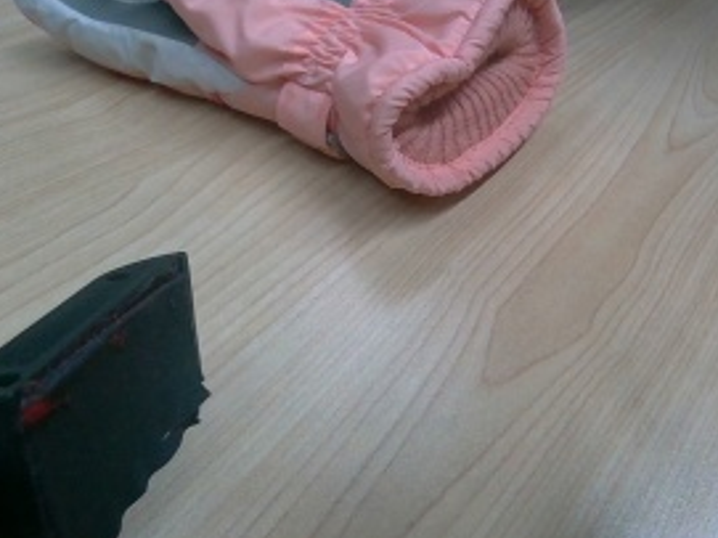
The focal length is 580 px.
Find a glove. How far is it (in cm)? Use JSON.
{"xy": [406, 80], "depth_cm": 16.3}
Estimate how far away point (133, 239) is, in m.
0.170
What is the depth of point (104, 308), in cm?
7.0
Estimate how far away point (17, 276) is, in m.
0.158
